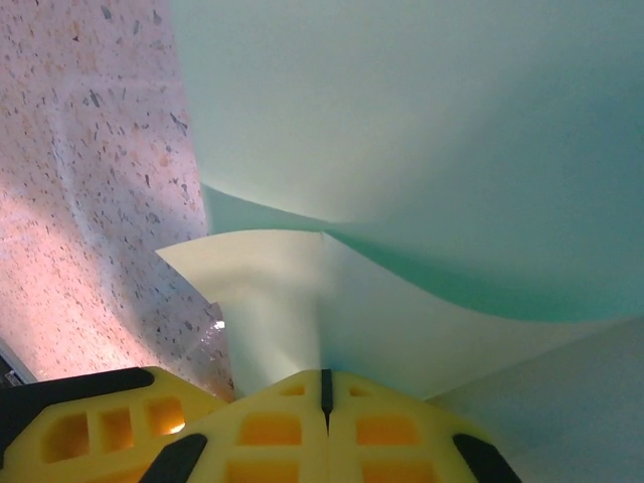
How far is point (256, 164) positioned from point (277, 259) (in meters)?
0.021

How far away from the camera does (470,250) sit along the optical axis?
0.062 meters

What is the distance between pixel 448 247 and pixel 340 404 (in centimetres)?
3.5

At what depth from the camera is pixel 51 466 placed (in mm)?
88

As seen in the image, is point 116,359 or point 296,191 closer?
point 296,191

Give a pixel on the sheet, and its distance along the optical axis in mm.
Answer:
[403, 131], 62 mm

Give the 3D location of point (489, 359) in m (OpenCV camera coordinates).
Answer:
(0.028, 0.019, 0.067)

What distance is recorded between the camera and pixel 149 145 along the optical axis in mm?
106

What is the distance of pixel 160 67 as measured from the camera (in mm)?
92

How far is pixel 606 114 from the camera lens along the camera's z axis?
1.81 inches

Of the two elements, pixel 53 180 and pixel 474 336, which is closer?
pixel 474 336

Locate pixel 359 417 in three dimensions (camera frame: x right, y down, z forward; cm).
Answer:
(0.6, 3.0, 6.9)

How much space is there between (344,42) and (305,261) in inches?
1.68

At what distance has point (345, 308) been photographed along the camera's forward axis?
0.272 ft

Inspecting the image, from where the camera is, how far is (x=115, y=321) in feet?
0.556

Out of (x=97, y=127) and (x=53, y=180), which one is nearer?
(x=97, y=127)

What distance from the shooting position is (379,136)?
64 millimetres

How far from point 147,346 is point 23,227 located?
109 mm
